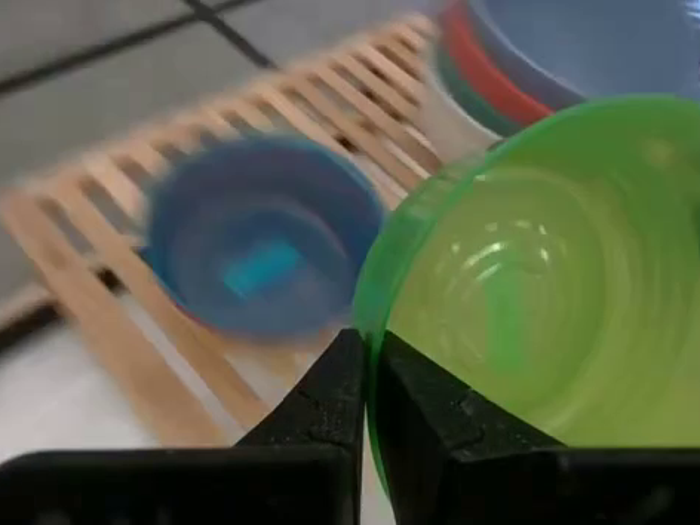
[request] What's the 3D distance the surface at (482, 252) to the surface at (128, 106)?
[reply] It comes to 173.5 cm.
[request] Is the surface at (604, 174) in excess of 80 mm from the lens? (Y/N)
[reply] Y
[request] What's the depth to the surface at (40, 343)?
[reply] Around 37.9 cm.
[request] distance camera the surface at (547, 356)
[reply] Approximately 15.6 cm.
